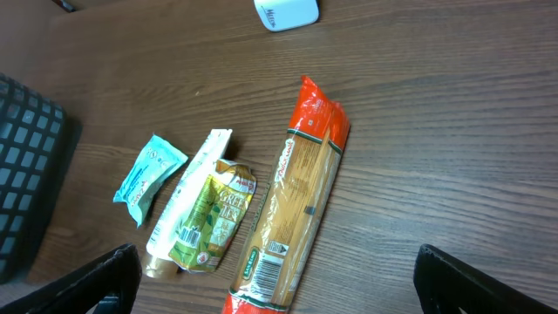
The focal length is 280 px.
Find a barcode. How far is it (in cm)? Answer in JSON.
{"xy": [268, 269], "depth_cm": 28.3}
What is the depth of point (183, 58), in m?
0.527
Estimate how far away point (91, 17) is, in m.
0.739
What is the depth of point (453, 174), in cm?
29.0
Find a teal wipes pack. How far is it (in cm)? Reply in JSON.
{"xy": [159, 160], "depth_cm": 42.6}
